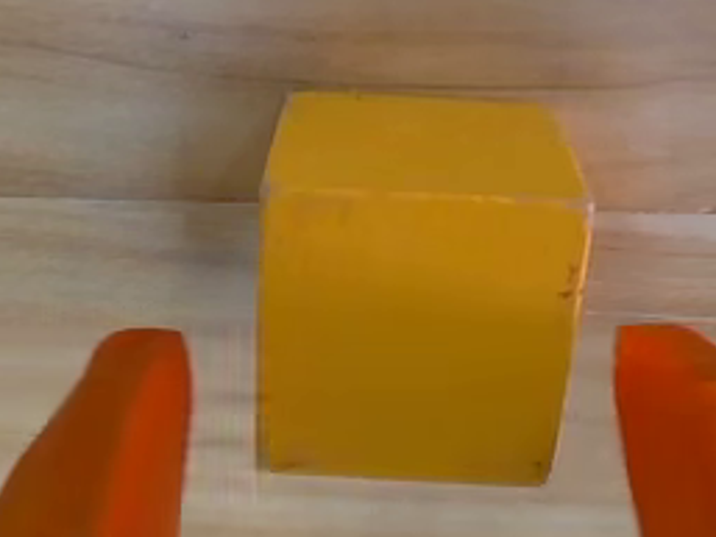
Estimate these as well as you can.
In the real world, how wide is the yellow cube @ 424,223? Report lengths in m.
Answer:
I'd say 0.037 m.
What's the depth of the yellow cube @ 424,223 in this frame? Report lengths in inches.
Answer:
Somewhere near 4.9 in.
